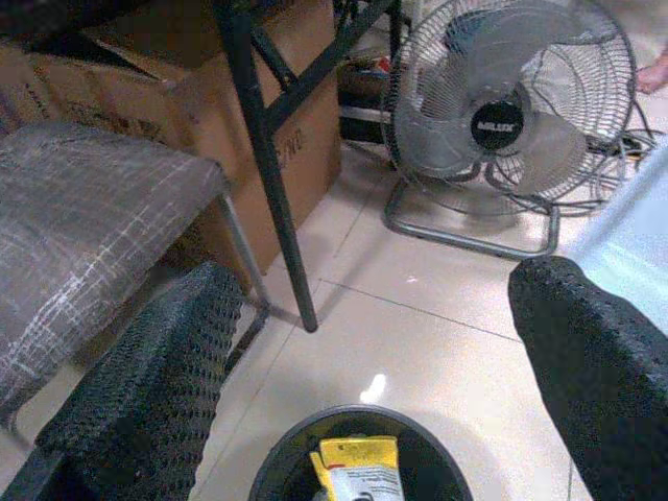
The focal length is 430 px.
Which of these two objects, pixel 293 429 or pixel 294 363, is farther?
pixel 294 363

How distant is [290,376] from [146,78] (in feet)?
1.990

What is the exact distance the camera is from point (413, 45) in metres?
0.874

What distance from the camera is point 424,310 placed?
0.942m

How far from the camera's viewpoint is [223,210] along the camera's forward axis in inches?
28.59

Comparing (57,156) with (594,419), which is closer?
(594,419)

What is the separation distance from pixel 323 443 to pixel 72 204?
491mm

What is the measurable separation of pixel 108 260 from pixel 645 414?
0.578 metres

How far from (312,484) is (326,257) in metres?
0.549

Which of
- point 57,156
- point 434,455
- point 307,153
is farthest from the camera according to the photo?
point 307,153

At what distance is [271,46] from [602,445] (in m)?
0.658

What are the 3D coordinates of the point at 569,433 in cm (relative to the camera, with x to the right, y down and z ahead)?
(4.4, 3.4, 7.7)

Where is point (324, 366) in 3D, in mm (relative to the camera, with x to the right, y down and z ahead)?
(-20, 238, 881)

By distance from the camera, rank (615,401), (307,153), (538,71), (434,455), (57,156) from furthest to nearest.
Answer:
(307,153) → (538,71) → (57,156) → (434,455) → (615,401)

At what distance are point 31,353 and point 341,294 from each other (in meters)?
0.630

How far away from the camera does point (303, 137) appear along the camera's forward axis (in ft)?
3.277

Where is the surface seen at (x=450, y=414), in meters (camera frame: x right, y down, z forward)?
(0.222, 0.308, 0.799)

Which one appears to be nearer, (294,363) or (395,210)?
(294,363)

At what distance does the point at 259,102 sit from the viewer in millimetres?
560

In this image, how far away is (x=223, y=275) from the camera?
92 mm

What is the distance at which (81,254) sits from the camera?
533 millimetres

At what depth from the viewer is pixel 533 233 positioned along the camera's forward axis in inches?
41.96

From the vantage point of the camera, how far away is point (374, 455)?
58.1cm
